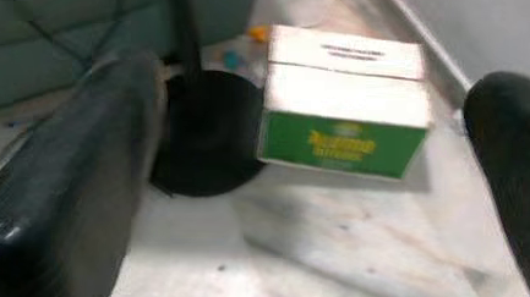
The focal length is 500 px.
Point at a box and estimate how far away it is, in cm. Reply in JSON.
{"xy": [345, 106], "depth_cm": 80.8}
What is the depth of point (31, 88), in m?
0.899
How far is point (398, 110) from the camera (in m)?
0.812
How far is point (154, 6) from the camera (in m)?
0.869
